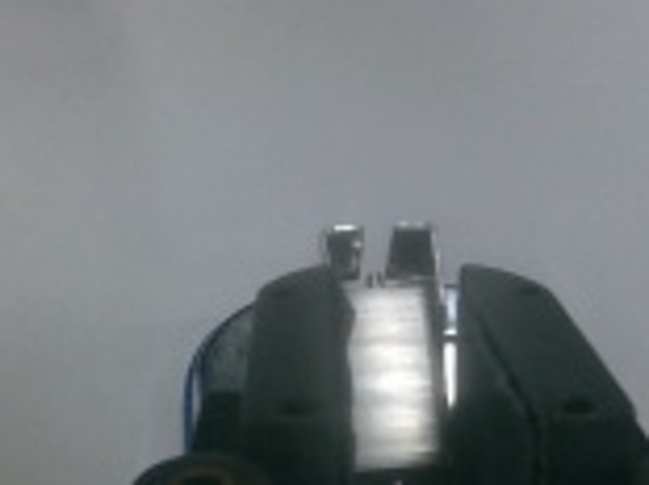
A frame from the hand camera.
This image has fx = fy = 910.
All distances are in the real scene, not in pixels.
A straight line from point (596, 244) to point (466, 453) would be 9 cm long.
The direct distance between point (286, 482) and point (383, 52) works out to 13 cm.
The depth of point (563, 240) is 16 cm.
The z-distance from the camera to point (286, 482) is 7 cm.
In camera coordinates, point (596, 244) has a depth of 16 cm.
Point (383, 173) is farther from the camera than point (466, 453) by 9 cm.
